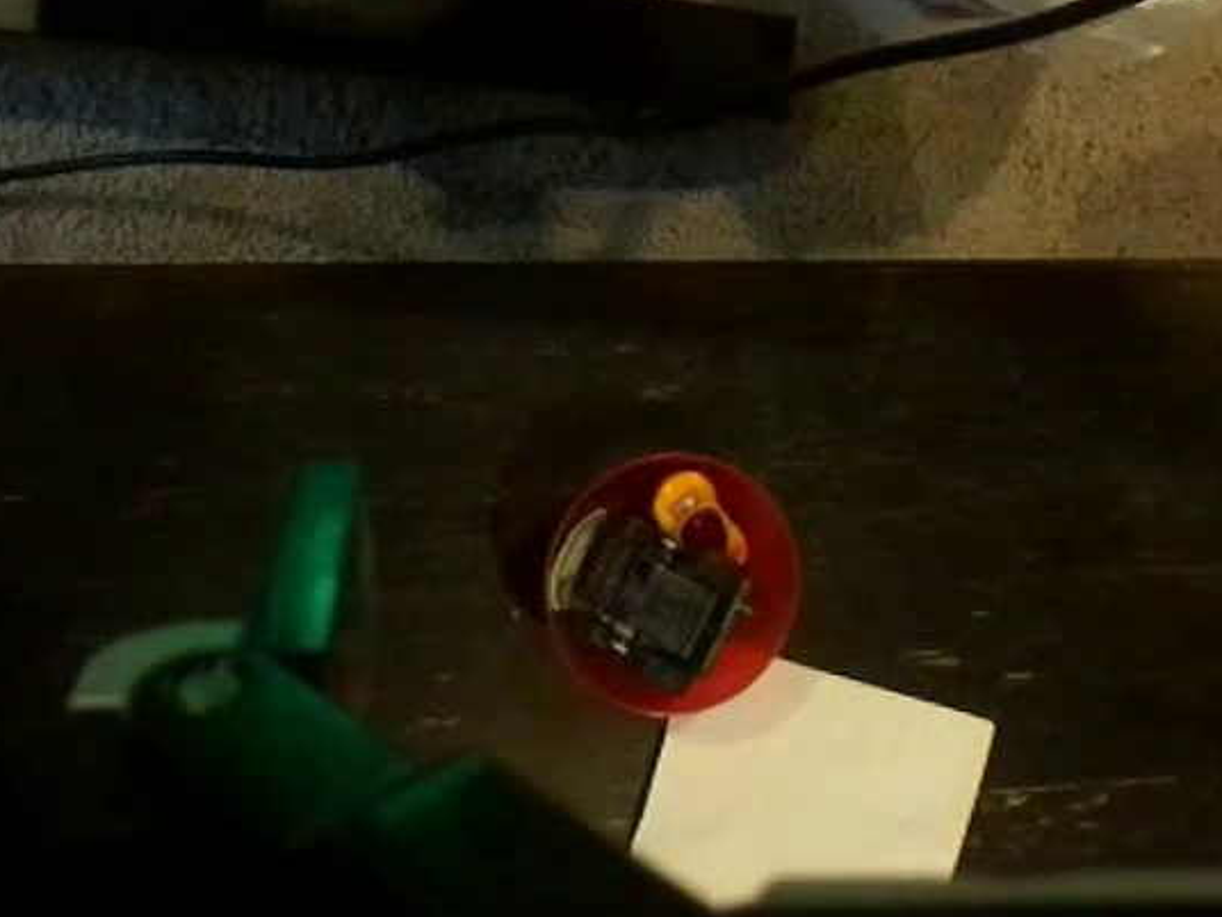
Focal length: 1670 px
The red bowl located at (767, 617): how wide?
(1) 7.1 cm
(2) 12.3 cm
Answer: 2
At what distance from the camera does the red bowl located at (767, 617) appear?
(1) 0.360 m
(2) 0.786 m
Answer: 2
